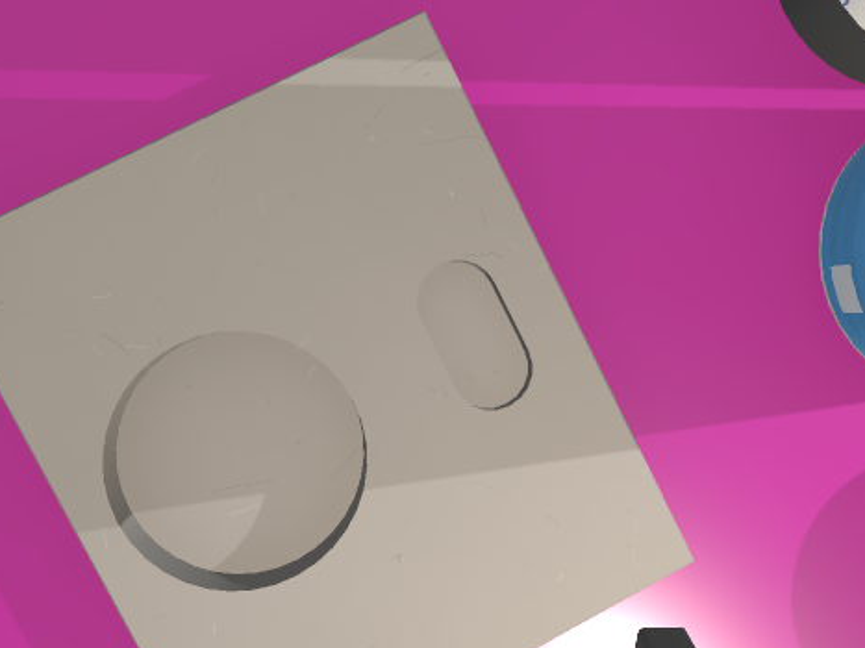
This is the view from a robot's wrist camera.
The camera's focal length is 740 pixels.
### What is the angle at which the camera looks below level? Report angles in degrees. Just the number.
81

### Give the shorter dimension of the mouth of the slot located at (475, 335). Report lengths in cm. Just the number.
1.7

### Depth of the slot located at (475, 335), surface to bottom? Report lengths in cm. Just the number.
0.3

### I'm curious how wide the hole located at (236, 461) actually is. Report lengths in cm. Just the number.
5.3

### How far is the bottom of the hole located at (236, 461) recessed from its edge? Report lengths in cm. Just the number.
1.0

